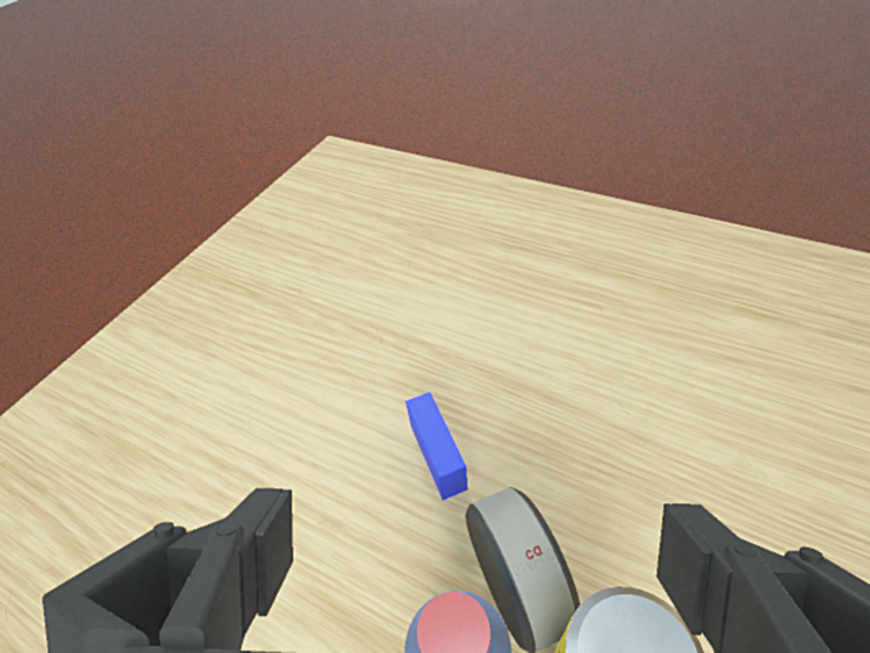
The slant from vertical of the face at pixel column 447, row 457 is 90 deg.
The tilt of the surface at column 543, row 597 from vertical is 51 deg.
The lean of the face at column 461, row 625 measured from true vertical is 90 deg.
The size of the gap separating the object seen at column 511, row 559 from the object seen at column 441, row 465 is 1 inch.
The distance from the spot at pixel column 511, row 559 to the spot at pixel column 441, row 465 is 4 inches.
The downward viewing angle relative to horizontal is 49 deg.
